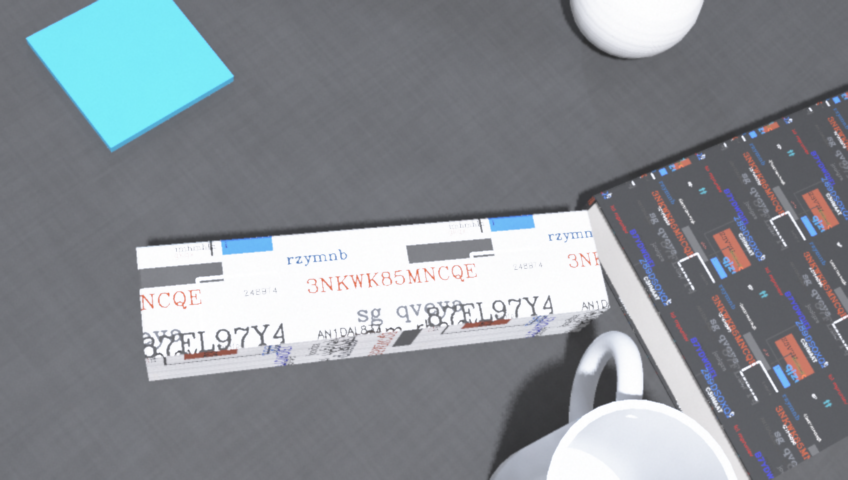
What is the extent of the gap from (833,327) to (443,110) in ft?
0.693

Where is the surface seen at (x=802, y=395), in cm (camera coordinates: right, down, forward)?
(17.0, 7.0, 45.3)

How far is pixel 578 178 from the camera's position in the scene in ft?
1.653

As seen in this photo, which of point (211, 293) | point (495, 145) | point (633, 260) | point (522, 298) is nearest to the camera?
point (211, 293)

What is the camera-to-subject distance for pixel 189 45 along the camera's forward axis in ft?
1.572

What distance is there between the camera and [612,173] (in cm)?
50.9

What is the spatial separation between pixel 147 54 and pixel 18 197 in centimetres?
8.9

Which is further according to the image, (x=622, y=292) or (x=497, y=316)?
(x=622, y=292)

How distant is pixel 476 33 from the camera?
0.521m

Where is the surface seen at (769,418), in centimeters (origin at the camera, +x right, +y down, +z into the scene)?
(15.2, 7.9, 44.6)

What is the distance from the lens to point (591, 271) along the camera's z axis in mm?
442

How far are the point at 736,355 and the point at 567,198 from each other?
4.32 inches

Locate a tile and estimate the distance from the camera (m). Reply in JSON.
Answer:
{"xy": [129, 65], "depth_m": 0.469}

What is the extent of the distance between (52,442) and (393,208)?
18.0 centimetres

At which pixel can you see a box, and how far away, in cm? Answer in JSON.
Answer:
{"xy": [365, 292], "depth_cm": 41.6}

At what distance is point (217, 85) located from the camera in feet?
1.558

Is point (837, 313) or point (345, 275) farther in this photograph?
point (837, 313)

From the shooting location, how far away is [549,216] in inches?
17.59

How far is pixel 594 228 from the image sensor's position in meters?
0.482
